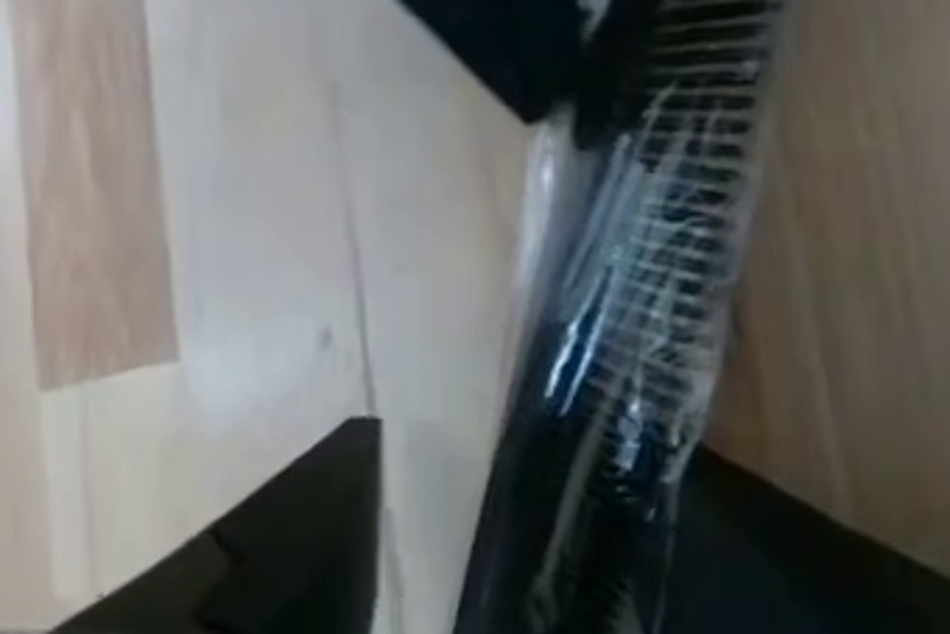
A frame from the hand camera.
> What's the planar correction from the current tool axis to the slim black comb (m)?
Right 0.010 m / up 0.019 m.
